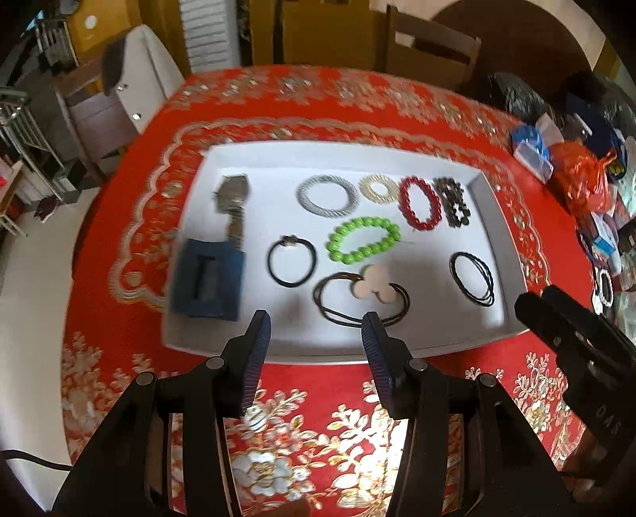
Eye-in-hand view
The real-world distance between the point at column 313, row 445 and the point at column 330, row 245 is approximately 0.17 meters.
Along the camera's viewing axis, the point at column 313, row 445 is 0.15 meters out.
The estimated depth of the point at column 478, row 331 from the camera is 0.20 meters.
Given the point at column 448, row 146 and the point at column 330, row 245, the farther one from the lens is the point at column 448, row 146.
Taking the point at column 188, row 302 as the reference, the point at column 304, row 274 is farther away by 0.04 meters.
